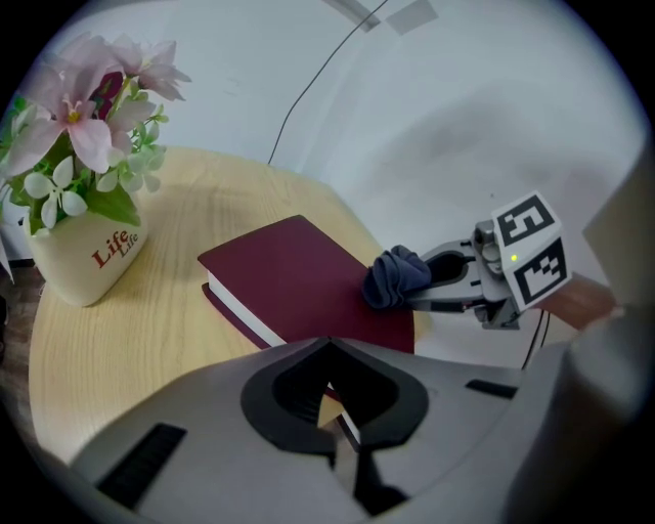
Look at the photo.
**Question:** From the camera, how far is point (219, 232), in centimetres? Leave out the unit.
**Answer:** 17.9

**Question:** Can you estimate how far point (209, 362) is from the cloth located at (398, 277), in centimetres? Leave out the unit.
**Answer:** 18.8

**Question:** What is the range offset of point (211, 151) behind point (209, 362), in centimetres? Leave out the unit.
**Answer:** 22.8

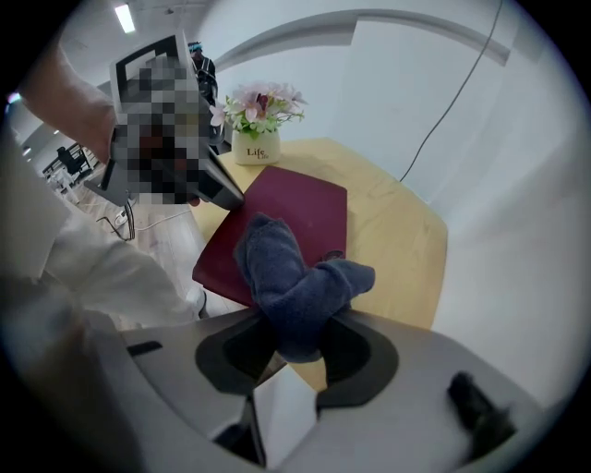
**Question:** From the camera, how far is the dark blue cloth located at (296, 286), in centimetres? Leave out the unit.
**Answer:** 8.6

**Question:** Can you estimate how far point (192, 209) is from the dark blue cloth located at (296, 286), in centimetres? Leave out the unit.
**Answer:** 24.3

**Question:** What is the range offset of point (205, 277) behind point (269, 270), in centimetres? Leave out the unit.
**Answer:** 2.4

